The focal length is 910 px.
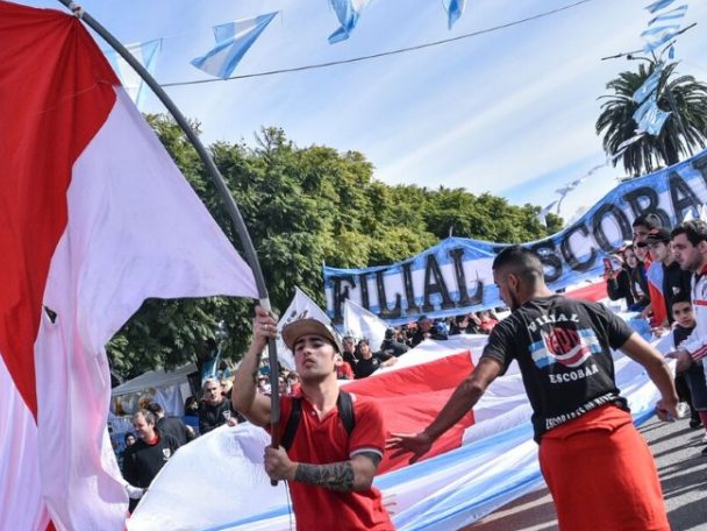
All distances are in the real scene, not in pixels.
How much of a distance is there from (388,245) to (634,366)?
37715mm

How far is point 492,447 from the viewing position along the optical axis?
7469 millimetres

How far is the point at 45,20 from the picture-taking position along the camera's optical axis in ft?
12.9

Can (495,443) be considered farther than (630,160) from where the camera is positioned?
No

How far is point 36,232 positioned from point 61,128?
0.47 meters

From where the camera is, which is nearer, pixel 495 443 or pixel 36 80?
pixel 36 80

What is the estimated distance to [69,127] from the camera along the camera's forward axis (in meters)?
3.84

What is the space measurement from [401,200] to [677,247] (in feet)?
170

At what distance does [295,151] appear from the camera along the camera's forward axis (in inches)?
1611

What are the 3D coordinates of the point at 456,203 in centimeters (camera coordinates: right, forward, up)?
(734, 6801, 454)

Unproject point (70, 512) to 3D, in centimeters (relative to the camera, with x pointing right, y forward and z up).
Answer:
(-111, 349, -97)

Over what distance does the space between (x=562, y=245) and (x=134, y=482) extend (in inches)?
390

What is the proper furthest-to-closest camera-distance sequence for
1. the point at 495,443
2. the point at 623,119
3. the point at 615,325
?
the point at 623,119, the point at 495,443, the point at 615,325

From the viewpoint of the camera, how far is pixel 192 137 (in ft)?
13.2

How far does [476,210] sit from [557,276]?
53209 millimetres

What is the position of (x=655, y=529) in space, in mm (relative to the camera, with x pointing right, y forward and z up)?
(1188, 3855, -1049)

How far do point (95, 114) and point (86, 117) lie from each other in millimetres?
47

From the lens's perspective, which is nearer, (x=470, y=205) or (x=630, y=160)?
(x=630, y=160)

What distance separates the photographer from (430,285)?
62.8 ft

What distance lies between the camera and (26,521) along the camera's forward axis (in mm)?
3634

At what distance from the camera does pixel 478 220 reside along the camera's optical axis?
68.9 meters

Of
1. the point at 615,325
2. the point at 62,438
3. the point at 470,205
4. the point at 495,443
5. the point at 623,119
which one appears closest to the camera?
the point at 62,438

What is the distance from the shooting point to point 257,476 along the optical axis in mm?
6614
